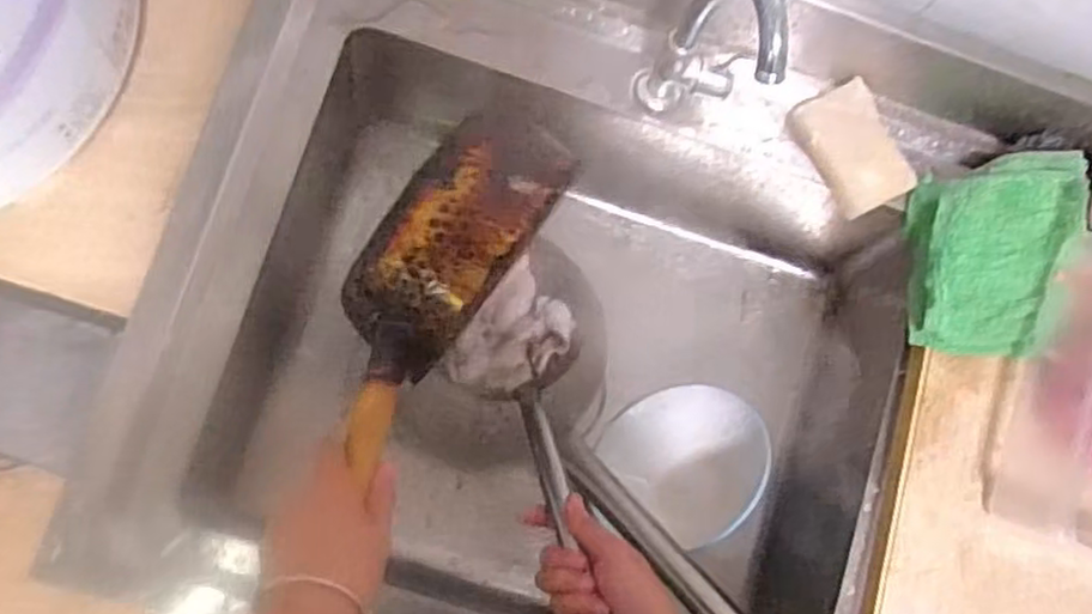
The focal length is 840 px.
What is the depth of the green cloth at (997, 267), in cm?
67.2
